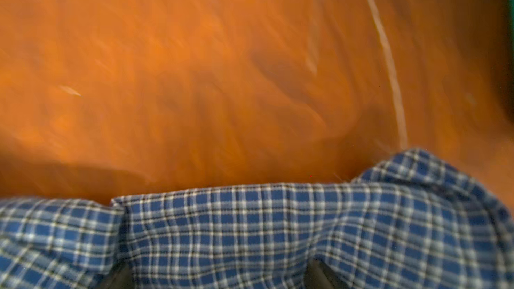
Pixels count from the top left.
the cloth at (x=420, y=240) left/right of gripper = right
